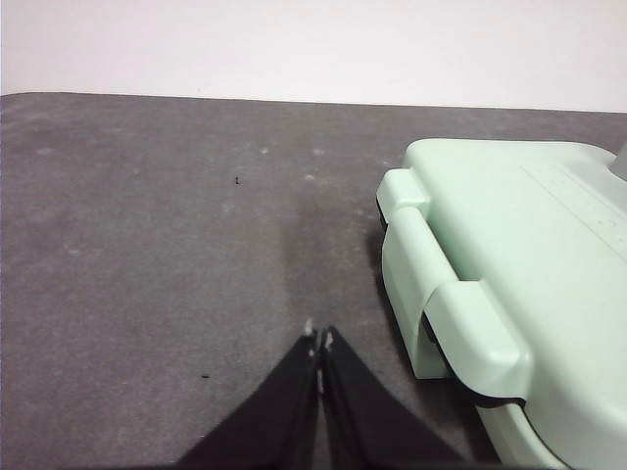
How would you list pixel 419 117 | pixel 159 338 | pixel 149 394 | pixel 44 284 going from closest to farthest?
pixel 149 394
pixel 159 338
pixel 44 284
pixel 419 117

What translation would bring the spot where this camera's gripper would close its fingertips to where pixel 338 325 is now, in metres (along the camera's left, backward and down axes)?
(-0.010, -0.166, 0.029)

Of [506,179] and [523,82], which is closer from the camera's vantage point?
[506,179]

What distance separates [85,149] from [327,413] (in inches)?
15.99

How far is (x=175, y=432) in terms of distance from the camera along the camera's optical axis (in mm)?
220

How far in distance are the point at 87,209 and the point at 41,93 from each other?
0.36m

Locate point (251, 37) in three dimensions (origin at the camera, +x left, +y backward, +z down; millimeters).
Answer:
(97, -623, -276)

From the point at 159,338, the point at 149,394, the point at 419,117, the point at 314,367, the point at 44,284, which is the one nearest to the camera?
the point at 314,367

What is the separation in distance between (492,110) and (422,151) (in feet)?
1.53

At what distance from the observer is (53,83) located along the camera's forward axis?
626 mm

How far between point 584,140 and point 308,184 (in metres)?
0.43

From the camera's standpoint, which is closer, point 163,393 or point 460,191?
point 163,393

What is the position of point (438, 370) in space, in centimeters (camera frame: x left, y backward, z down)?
(-6.6, -24.9, 7.5)

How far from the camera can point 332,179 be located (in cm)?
46.9

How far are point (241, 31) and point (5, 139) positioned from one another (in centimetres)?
32.1

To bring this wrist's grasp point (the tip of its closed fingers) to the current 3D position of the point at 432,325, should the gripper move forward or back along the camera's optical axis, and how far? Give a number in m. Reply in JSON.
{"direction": "forward", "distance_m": 0.087}

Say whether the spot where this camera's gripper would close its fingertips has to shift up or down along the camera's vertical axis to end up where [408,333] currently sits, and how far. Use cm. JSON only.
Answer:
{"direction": "down", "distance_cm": 2.6}

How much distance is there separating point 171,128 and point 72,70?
7.77 inches

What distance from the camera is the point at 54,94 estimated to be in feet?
2.07

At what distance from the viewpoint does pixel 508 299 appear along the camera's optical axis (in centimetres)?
19.6

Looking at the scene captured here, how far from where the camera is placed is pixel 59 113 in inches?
22.37

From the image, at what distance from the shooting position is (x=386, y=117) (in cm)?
65.4

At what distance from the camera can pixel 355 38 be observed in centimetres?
63.8

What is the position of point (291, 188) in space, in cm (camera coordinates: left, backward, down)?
(2.9, -44.5, -4.7)

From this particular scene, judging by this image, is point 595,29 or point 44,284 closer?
point 44,284

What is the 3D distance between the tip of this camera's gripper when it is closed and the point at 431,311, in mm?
104

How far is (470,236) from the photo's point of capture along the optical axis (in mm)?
237
